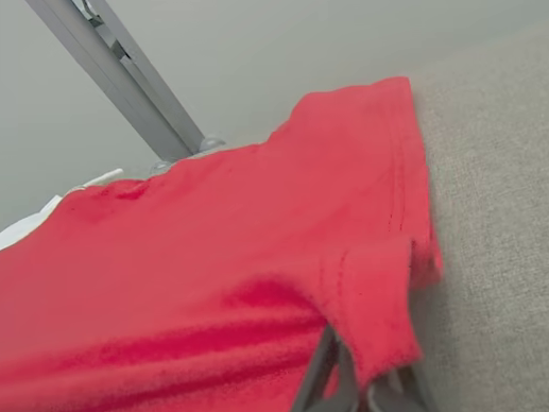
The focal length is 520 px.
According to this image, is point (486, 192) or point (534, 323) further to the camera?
point (486, 192)

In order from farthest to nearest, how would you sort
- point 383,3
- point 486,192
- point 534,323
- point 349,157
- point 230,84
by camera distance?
point 230,84 > point 383,3 > point 349,157 > point 486,192 > point 534,323

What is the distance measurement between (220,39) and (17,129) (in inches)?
12.03

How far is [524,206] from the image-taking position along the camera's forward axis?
0.211m

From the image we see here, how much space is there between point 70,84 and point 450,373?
658 mm

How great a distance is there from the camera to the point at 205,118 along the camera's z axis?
0.737 m

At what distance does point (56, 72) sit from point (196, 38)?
0.179m

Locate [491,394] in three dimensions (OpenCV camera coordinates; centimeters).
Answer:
(7.0, 6.1, 15.6)

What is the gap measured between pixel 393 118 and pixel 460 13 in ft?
1.199

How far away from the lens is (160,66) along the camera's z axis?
69.8 centimetres

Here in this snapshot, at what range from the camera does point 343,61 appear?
0.654 metres

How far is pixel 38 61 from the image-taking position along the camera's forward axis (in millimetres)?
701

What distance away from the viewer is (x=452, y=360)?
0.172 meters

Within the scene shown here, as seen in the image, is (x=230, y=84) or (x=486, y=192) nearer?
(x=486, y=192)

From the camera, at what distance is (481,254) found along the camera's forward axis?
0.662ft

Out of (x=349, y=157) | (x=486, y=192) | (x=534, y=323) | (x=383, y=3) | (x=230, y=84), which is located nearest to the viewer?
(x=534, y=323)

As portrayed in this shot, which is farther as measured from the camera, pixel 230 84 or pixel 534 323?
pixel 230 84

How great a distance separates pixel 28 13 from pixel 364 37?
1.240 ft

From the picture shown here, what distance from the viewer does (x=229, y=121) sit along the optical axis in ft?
2.404

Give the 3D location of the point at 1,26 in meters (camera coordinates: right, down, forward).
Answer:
(-0.306, -0.200, 0.679)

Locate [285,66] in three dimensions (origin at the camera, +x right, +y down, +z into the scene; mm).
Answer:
(15, -166, 670)

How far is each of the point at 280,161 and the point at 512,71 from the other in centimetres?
14.6

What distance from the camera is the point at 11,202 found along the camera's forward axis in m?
0.847
